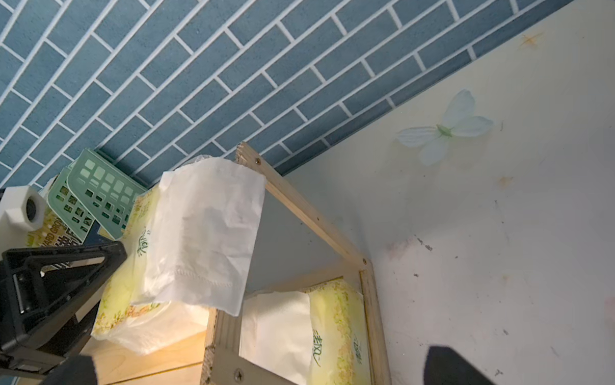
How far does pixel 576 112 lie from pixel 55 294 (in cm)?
51.5

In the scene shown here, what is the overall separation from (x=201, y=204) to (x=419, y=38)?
41.4 centimetres

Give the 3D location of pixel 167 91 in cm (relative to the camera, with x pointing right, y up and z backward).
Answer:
(-22.9, 15.4, -52.2)

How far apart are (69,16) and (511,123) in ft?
1.931

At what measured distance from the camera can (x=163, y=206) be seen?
0.854 ft

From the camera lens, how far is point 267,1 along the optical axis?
447 mm

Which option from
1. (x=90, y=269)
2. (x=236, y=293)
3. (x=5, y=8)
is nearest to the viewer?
(x=236, y=293)

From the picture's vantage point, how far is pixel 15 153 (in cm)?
57.9

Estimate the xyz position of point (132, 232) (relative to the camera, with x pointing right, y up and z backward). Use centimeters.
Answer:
(-14.7, -3.1, -27.0)

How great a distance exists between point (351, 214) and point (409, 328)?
0.162m

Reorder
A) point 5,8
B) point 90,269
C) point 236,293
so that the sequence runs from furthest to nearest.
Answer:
1. point 5,8
2. point 90,269
3. point 236,293

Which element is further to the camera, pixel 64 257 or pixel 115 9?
pixel 115 9

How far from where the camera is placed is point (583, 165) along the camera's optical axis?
1.237 feet

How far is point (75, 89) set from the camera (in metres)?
0.501

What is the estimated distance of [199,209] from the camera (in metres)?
0.244

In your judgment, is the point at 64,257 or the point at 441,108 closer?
the point at 64,257

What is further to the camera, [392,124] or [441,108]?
[392,124]

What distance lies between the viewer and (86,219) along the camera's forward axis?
58.7 centimetres

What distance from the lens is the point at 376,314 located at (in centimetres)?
39.8

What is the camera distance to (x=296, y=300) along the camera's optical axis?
1.240 ft

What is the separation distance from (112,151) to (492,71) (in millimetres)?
625

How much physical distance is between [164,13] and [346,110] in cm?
31.8

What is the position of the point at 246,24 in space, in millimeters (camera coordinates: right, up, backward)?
(-87, 222, -464)
